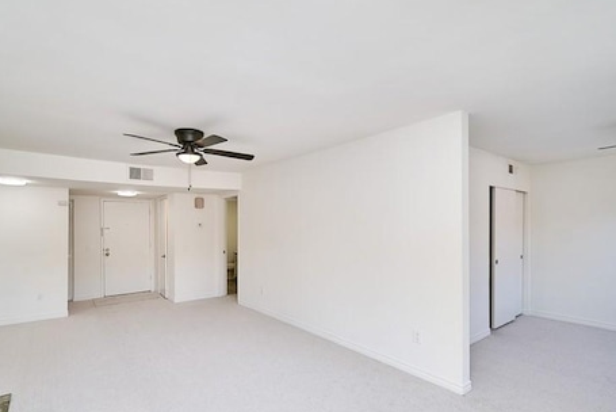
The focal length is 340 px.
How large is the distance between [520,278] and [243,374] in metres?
4.59

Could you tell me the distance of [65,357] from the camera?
3.54 metres

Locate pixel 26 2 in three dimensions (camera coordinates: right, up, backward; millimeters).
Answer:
(-1240, 888, -1524)

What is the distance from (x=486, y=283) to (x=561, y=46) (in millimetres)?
3385

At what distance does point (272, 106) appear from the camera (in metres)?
2.88

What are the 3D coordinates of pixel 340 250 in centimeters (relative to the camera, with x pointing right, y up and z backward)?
(39, -55, -419)

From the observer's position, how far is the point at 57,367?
326cm

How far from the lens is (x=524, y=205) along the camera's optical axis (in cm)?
571

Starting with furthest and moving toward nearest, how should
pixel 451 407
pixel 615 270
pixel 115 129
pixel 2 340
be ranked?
pixel 615 270
pixel 2 340
pixel 115 129
pixel 451 407

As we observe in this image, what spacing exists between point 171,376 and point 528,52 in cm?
371

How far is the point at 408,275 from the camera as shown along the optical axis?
11.3ft

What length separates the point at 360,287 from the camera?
3.90m

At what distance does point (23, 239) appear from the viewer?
4.93m

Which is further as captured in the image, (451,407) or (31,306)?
(31,306)

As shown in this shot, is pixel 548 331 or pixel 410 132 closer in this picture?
pixel 410 132

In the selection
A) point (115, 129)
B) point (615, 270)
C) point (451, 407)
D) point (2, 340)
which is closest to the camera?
point (451, 407)

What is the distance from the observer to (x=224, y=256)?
22.8 ft

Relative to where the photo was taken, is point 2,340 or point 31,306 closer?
point 2,340

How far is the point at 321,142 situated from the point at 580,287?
4389 millimetres

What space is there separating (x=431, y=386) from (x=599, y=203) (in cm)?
398

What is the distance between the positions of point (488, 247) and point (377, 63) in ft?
11.7

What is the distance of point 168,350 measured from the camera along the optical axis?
3.79 metres

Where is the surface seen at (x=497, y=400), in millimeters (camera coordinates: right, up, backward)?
(1554, -1609, -2807)
